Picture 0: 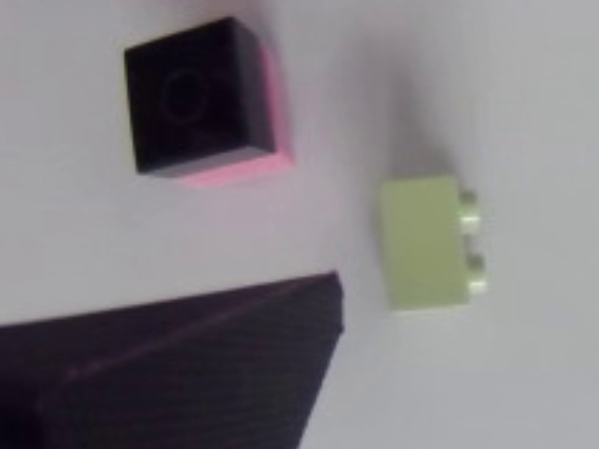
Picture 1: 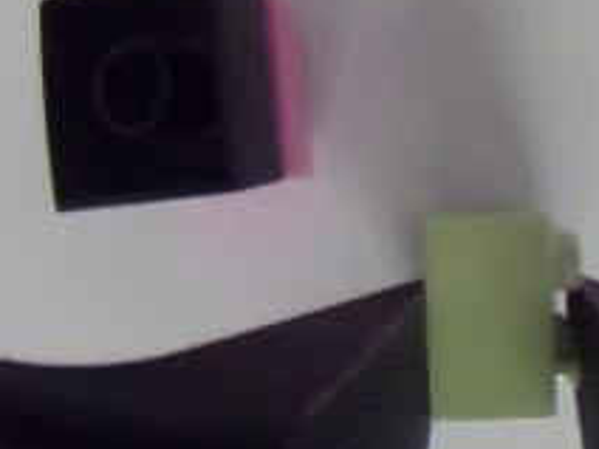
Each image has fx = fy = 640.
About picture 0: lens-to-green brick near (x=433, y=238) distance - 150 millimeters
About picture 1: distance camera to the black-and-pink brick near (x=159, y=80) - 87 millimeters
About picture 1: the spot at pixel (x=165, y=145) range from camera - 87 millimeters
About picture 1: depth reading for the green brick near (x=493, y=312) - 93 millimeters
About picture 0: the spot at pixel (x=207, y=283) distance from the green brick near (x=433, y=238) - 76 millimeters
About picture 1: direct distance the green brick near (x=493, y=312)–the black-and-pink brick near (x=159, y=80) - 59 millimeters
